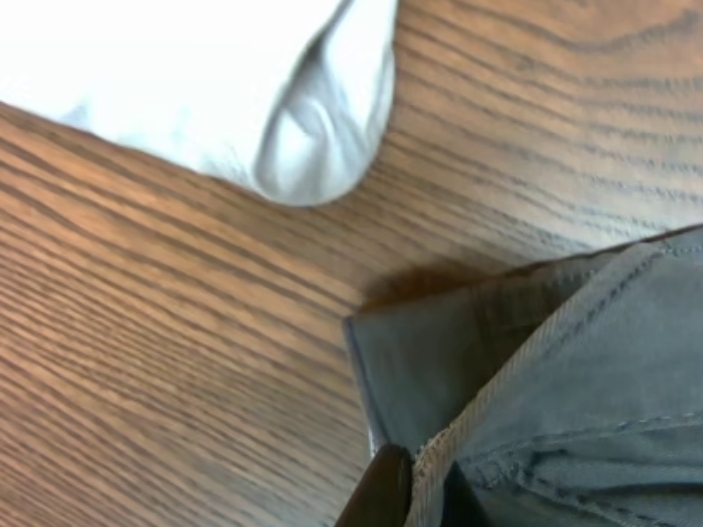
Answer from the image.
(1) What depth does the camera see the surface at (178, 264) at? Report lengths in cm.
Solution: 19.1 centimetres.
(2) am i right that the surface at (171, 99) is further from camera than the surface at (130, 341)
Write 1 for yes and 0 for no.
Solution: 0
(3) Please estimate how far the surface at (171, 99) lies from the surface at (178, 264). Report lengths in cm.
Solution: 6.0 centimetres.
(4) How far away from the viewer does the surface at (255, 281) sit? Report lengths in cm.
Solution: 18.6 centimetres.
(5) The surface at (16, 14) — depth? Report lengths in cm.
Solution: 16.5 centimetres.
